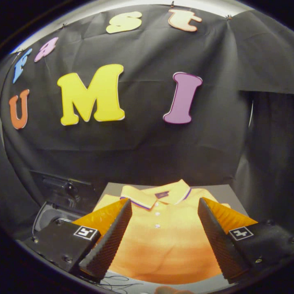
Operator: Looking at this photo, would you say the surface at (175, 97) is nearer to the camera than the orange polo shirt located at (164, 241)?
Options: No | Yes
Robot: No
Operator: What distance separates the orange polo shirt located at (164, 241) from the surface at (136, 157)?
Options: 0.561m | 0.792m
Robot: 0.561m
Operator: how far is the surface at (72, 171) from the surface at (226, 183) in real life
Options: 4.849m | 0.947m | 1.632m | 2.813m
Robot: 0.947m
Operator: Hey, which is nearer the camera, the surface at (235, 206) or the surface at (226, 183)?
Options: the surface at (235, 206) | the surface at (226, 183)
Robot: the surface at (235, 206)
